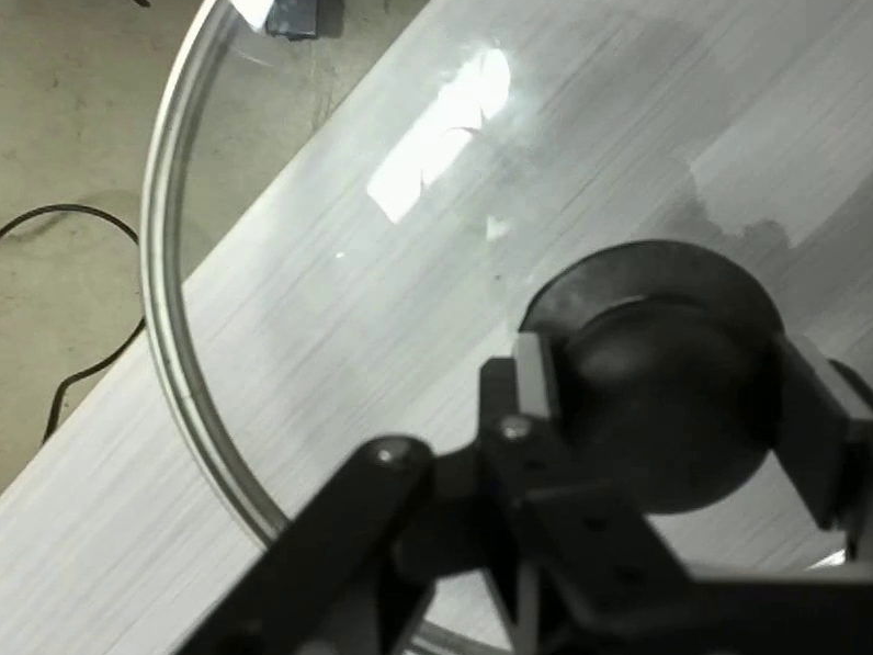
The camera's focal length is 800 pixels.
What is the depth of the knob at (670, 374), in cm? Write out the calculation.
Physical size ~ 5.4 cm
Edges: (627, 244), (713, 503)
Size in pixels = sqrt((713 - 627)**2 + (503 - 244)**2) = 273 px
Distance from the camera = focal length * physical size / size in pixels = 800 * 5.4 / 273 = 15.8 cm
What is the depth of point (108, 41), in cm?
116.2
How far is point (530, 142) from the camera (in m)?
0.249
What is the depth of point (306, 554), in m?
0.097
